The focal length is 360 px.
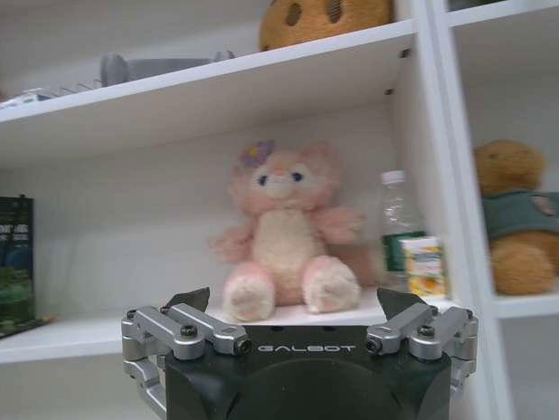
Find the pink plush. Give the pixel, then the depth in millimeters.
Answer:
[283,231], 546 millimeters

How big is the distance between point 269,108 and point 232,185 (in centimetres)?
14.6

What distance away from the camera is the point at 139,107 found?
52.2 cm

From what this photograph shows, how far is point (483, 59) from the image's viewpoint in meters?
0.521

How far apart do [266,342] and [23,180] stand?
857mm

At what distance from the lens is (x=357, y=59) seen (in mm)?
472

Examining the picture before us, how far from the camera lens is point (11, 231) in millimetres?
651

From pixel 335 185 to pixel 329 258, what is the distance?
14.2 centimetres

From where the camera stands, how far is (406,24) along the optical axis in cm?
42.9

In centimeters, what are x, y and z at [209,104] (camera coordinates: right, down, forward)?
(-10.9, -16.4, 55.1)

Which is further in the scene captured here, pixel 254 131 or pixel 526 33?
pixel 254 131

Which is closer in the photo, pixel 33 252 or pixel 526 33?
pixel 526 33

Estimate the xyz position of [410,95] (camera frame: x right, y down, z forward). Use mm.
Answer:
(182, -160, 496)

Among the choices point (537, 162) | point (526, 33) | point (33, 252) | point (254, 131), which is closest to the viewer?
point (526, 33)

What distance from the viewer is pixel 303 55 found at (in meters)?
0.444

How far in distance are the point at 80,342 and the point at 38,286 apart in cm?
37.4

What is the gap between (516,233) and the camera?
500 millimetres

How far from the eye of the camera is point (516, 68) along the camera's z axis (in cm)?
57.5
